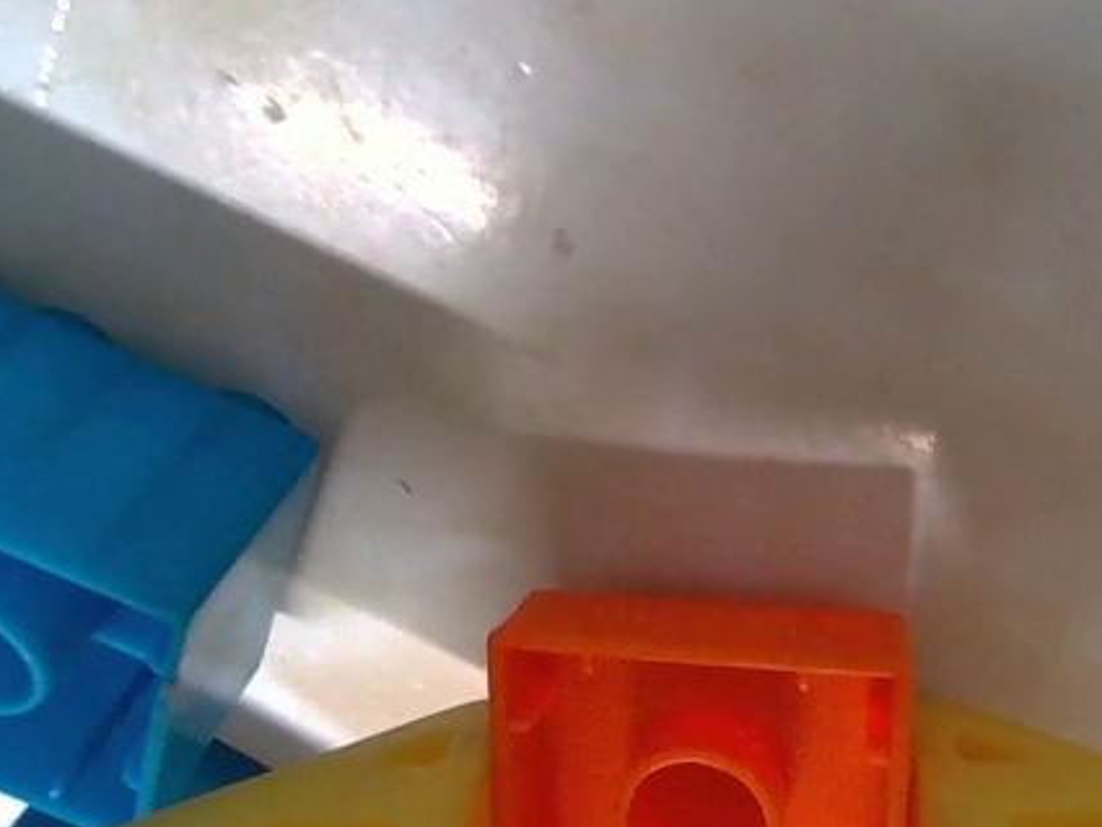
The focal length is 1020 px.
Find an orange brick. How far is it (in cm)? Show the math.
Location: (701, 760)
Edges: (493, 782), (908, 782)
Span in the image = 908 − 493 = 415 px
Physical span ≈ 3.1 cm
Distance = focal length × physical span ÷ span in the image = 1020 × 3.1 ÷ 415 = 7.6 cm
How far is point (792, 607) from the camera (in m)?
0.085
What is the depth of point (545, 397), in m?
0.080
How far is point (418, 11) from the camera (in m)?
0.065
